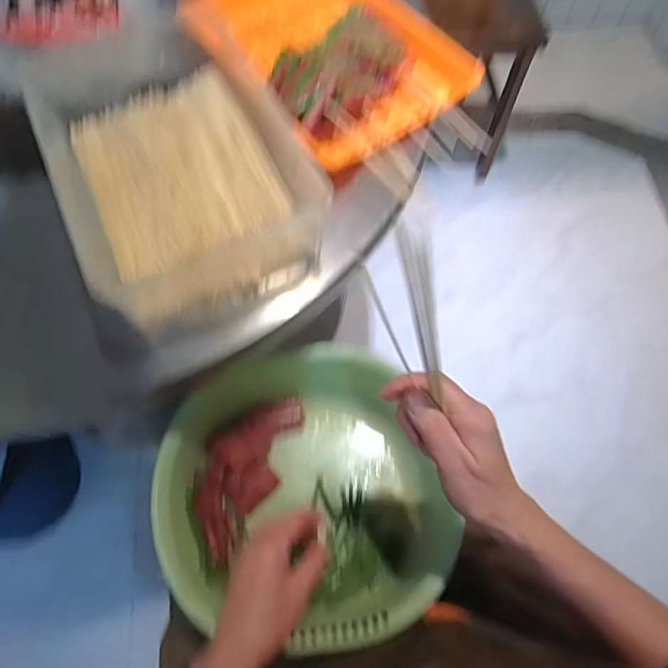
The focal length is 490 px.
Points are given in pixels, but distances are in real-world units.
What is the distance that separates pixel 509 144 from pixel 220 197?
120.8cm

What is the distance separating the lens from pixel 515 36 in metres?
1.038

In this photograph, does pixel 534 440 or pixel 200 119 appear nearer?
pixel 200 119

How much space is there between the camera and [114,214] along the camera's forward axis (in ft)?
1.512

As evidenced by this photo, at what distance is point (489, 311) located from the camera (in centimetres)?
120.9

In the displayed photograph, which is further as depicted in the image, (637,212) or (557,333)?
(637,212)

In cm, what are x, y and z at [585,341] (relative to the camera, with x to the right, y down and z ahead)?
(59.0, 1.7, 115.2)

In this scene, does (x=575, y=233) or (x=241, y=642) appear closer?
(x=241, y=642)

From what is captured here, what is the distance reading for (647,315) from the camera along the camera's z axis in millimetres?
1216

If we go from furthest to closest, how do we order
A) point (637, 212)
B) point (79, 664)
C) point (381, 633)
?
point (637, 212)
point (79, 664)
point (381, 633)

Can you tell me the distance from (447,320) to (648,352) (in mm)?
477

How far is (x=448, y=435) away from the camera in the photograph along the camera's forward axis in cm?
34.6

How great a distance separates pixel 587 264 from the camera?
4.321 feet

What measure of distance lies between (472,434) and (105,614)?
114.2cm

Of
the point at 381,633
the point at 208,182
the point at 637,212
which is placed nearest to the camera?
the point at 381,633

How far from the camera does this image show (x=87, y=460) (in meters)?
1.077

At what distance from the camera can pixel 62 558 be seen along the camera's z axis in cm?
107.1

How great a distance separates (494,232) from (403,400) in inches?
43.35

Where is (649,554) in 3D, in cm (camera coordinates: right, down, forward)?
(64.1, 44.9, 99.9)

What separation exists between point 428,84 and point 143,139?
0.305 metres

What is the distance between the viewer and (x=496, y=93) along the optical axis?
1.233 metres

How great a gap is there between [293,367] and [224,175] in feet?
0.713

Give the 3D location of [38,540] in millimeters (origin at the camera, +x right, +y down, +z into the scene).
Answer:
(-630, 440, 1047)
